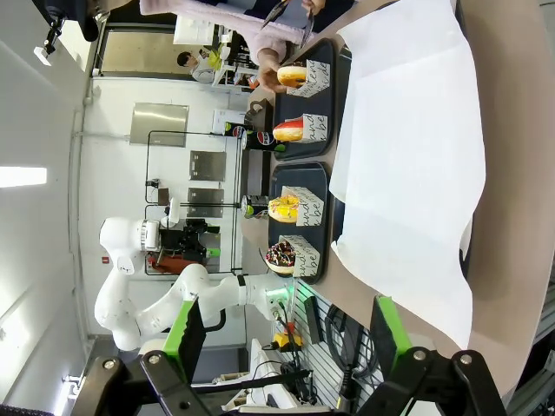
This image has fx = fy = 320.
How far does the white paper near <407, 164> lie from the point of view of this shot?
~385 mm
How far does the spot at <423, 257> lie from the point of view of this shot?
~354 mm
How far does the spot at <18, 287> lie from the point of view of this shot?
~2267 mm
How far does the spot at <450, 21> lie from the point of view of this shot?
~271 mm
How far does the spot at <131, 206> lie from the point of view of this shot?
~4271 mm
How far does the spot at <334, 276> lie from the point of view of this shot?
~578 mm
